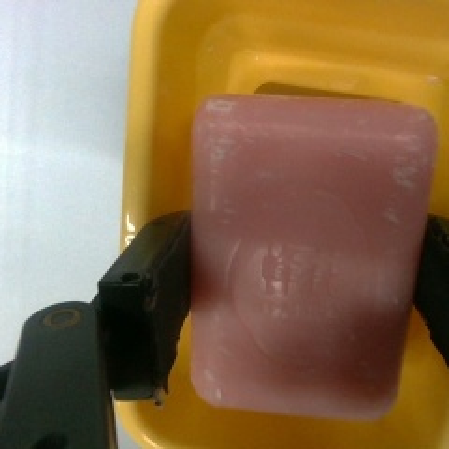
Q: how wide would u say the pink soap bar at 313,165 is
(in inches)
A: 1.7 in, roughly.
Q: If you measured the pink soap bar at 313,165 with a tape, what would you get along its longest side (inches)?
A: around 2.5 in
